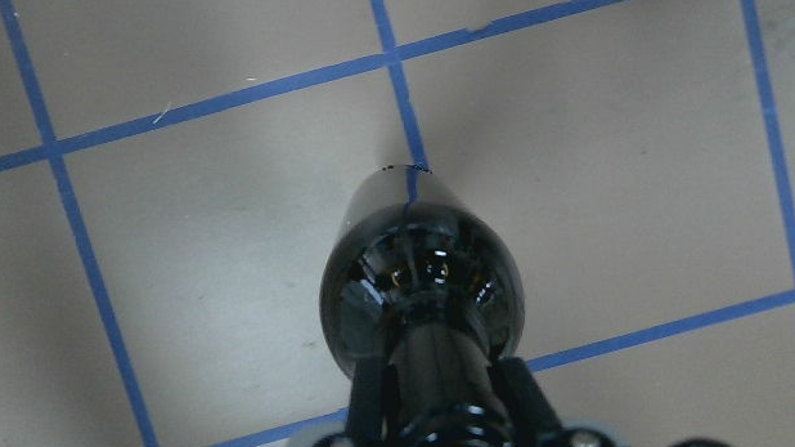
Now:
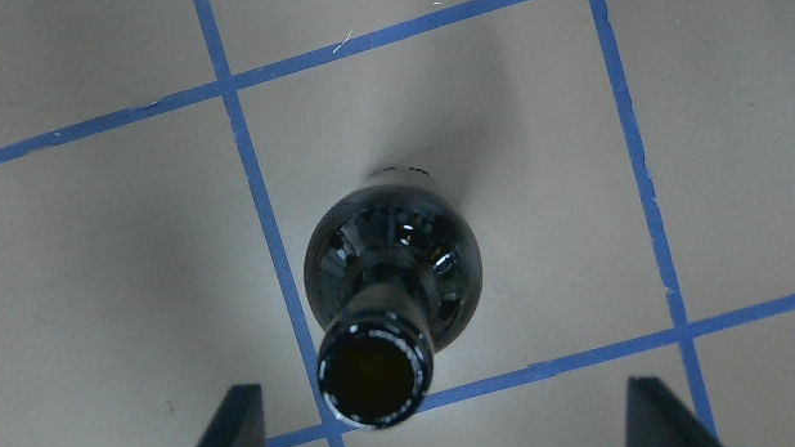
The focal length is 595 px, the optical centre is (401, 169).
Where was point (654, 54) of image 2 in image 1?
[449, 133]
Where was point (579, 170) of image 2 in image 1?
hidden
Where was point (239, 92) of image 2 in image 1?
[65, 156]
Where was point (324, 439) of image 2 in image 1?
out of view
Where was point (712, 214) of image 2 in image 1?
hidden
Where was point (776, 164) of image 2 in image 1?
[558, 233]
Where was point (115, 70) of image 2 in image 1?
out of view
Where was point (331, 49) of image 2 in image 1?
[151, 119]
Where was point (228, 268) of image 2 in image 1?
[57, 319]
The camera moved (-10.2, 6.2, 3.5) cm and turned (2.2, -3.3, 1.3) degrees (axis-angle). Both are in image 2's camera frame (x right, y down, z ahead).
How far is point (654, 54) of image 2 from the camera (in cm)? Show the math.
Match in image 1: (449, 133)
Lens distortion: small
Corrected for the turn = (449, 133) rotated by (-2.2, 3.3, -1.3) degrees = (483, 154)
Disparity in x = 483 - 654 = -171 px
Pixels from centre = 483 - 401 = 82 px
Depth = (focal length · move right - pixels from centre · move ahead) / disparity = (595 · (-10.2) - 82 · 3.5) / (-171) = (-6069 - 287) / (-171) = -6356 / (-171) = 37.2 cm
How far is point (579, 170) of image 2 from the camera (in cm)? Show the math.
Match in image 1: hidden, so can't triangulate
Depth by eye ≈ 38.1 cm
